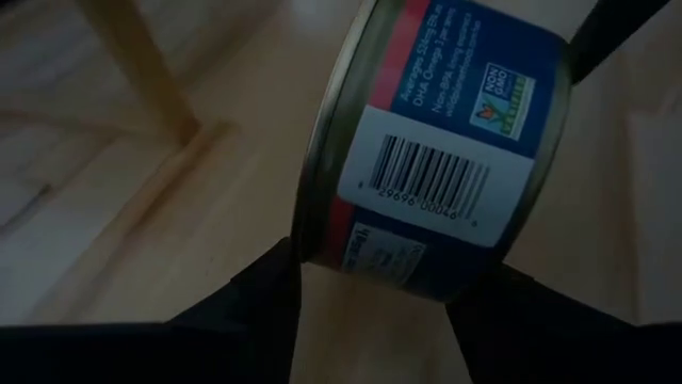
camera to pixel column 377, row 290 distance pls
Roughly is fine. Roughly 15 cm from the viewpoint.
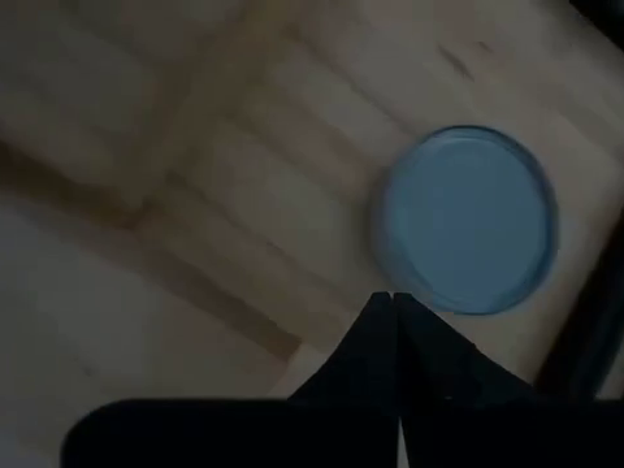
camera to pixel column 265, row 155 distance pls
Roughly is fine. Roughly 20 cm from the viewpoint.
